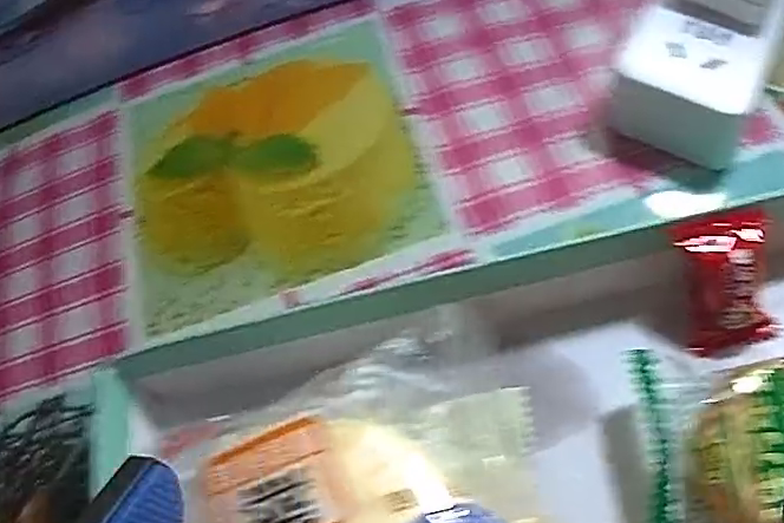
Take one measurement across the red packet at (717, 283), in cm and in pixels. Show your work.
Actual size ~ 2.4 cm
Opposite edges: (687, 289), (766, 276)
Size in pixels = sqrt((766 - 687)**2 + (289 - 276)**2) = 80 px
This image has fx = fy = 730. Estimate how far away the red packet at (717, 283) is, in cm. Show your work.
Distance from the camera = focal length * actual size / size in pixels = 730 * 2.4 / 80 = 21.9 cm
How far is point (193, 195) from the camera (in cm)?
26.0
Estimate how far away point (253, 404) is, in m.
0.215
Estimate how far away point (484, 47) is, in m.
0.284
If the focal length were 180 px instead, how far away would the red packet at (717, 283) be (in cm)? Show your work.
Distance from the camera = focal length * actual size / size in pixels = 180 * 2.4 / 80 = 5.4 cm
